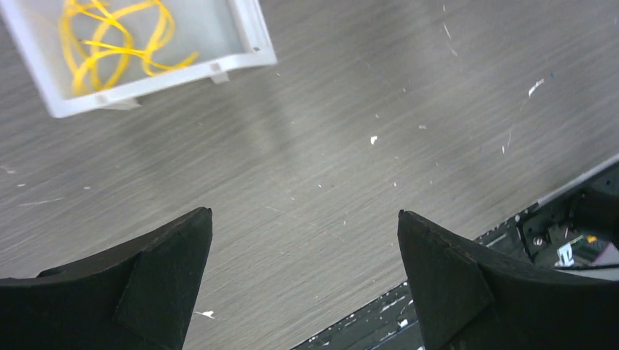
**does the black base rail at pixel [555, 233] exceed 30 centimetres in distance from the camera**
yes

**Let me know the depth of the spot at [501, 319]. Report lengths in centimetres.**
About 7.0 centimetres from the camera.

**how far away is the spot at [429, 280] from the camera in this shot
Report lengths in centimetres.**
It's roughly 11.0 centimetres from the lens.

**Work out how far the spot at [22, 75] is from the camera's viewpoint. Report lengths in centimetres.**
Close to 28.7 centimetres.

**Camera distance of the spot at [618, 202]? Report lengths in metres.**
0.398 metres or so.

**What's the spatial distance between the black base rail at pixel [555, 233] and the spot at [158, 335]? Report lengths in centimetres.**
Looks like 52.8 centimetres.

